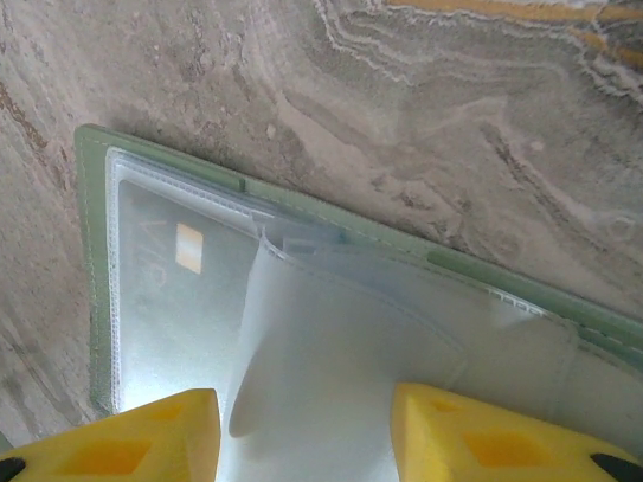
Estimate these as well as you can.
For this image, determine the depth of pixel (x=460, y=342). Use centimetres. 8.6
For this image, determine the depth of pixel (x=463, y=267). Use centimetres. 8.5
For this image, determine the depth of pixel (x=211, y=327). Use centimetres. 11.5
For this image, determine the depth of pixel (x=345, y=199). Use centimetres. 9.6
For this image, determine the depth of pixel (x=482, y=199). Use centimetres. 8.1
